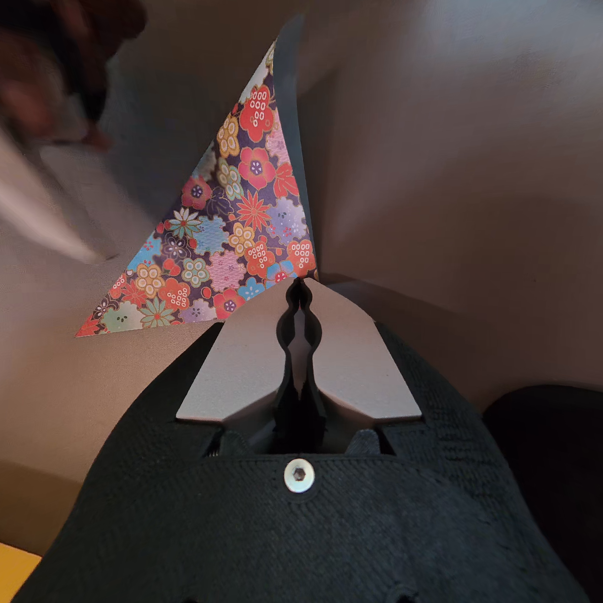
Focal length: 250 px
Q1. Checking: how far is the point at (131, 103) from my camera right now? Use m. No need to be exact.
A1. Maybe 0.16 m.

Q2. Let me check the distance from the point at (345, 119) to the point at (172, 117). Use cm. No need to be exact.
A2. Close to 11 cm.

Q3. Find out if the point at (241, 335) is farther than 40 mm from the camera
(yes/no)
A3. Yes

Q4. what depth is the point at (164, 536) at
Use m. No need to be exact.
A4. Around 0.04 m.

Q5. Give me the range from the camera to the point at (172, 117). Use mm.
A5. Its depth is about 160 mm.

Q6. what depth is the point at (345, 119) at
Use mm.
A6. The depth is 149 mm.

